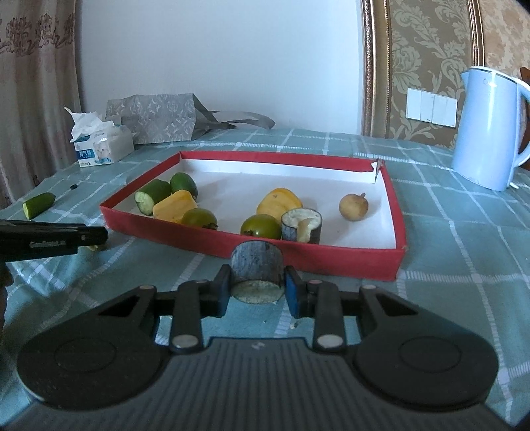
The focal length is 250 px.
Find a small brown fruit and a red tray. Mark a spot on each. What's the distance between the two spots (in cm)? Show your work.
Small brown fruit: at (354, 205), depth ≈ 24.2 cm
Red tray: at (232, 181), depth ≈ 35.4 cm
Offset across the image ≈ 14.0 cm
Depth offset = 35.4 − 24.2 = 11.2 cm
Straight-line distance = √(offset across the image² + depth offset²) = √(14.0² + 11.2²) = 17.9 cm
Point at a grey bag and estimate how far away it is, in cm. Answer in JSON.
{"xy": [155, 118], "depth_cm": 56.0}
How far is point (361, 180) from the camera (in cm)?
32.5
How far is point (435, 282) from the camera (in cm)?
17.0
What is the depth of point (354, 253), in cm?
17.2
